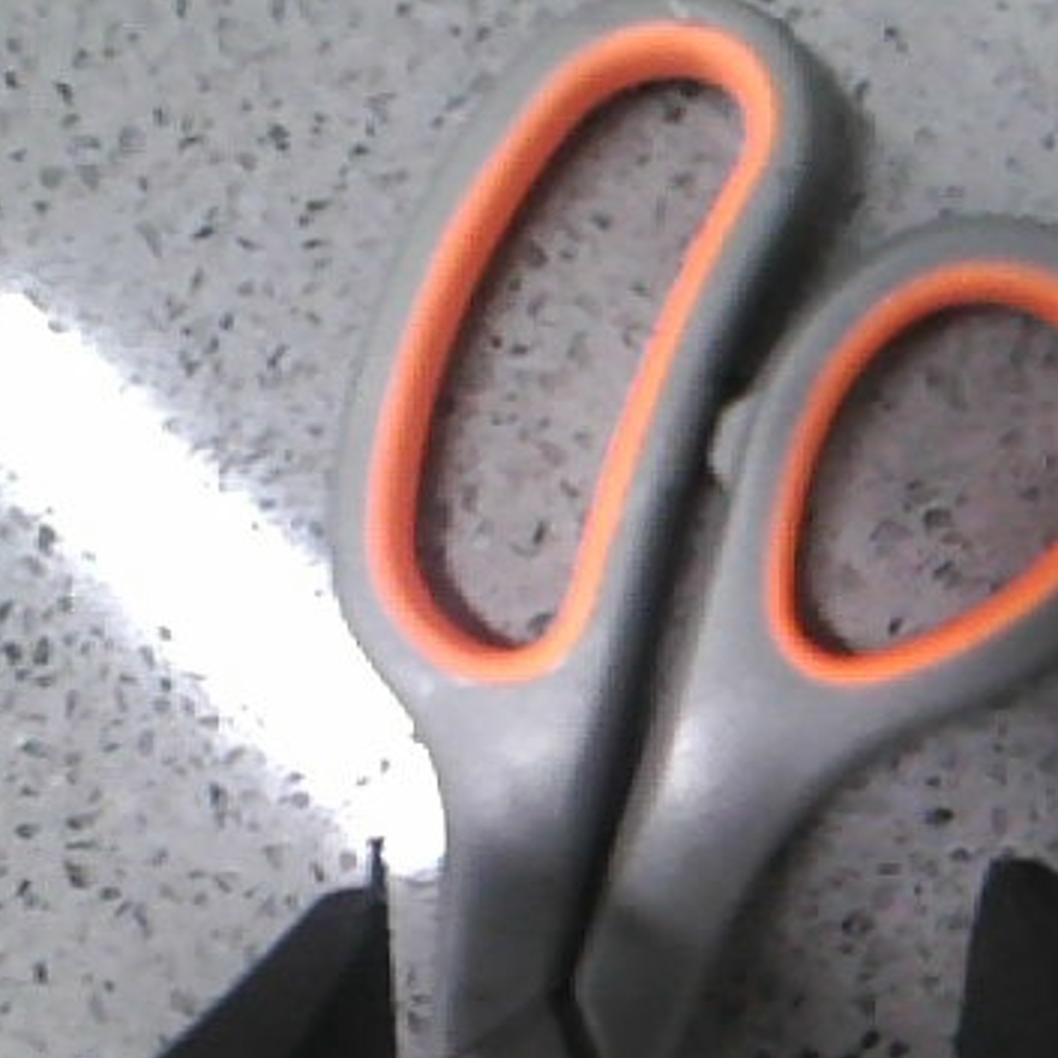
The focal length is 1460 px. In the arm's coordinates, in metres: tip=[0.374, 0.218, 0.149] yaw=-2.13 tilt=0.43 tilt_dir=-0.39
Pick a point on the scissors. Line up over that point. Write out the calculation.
Scissors: pixel (609, 834)
Spot straight below the gripper: (709, 937)
Offset right in the picture ≈ -0.009 m
Offset up in the picture ≈ 0.011 m
Picture right, in the arm's axes = (cos(yaw), sin(yaw)) = (cos(-2.13), sin(-2.13)) = (-0.531, -0.848)
Picture up, in the arm's axes = (-sin(yaw), cos(yaw)) = (0.848, -0.531)
Move = offset right * picture right + offset up * picture up = -0.009 * (-0.531, -0.848) + 0.011 * (0.848, -0.531) = (0.014, 0.002) m
Goal = tip + move = (0.374, 0.218) + (0.014, 0.002) = (0.388, 0.220) m
Distance to move = sqrt(0.014^2 + 0.002^2) = 0.014 m
Lined up already (within 0.02 m)? 0.014 < 0.02, so yes
